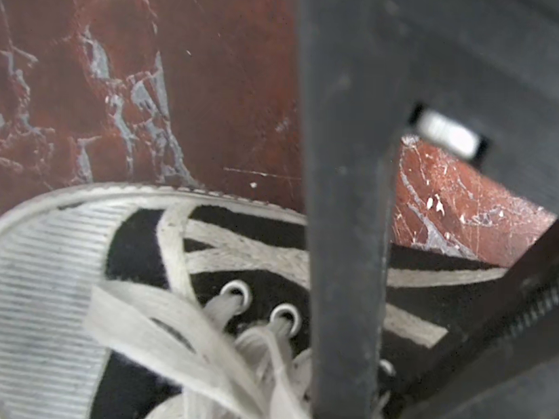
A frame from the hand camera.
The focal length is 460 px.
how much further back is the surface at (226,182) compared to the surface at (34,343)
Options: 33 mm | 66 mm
33 mm

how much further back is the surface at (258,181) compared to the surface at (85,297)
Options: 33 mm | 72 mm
33 mm

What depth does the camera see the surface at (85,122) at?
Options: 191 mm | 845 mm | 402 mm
191 mm

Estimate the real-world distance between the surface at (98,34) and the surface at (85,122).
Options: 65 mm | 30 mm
30 mm

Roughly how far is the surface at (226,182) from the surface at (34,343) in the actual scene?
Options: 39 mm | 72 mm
72 mm

